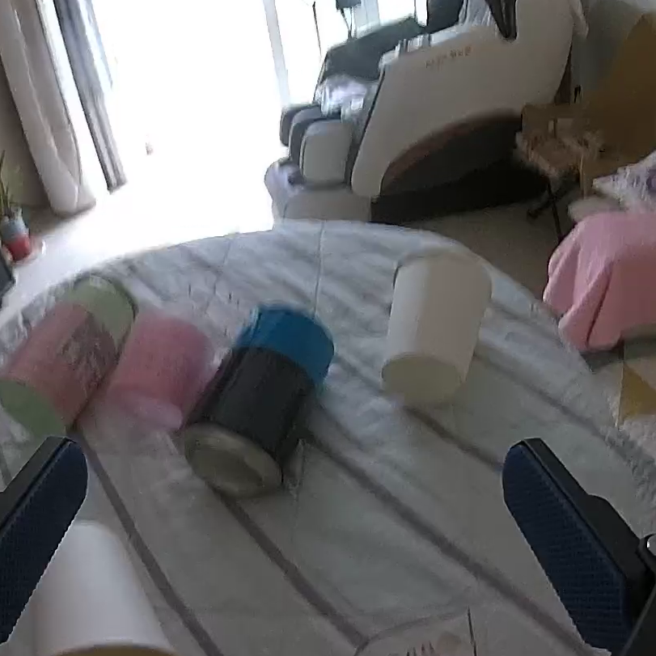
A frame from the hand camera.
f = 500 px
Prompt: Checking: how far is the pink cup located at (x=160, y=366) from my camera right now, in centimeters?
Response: The pink cup located at (x=160, y=366) sits about 30.7 centimeters away.

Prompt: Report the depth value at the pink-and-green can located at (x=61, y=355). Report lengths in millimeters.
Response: Around 320 millimeters.

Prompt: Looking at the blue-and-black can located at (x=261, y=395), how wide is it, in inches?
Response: Somewhere near 2.4 inches.

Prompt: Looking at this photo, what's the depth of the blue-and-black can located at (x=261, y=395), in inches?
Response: It's roughly 10.5 inches from the lens.

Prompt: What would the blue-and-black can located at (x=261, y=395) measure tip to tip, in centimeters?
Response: I'd guess 12.1 centimeters.

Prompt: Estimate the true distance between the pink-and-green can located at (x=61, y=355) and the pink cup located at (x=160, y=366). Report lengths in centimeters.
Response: Approximately 7.8 centimeters.

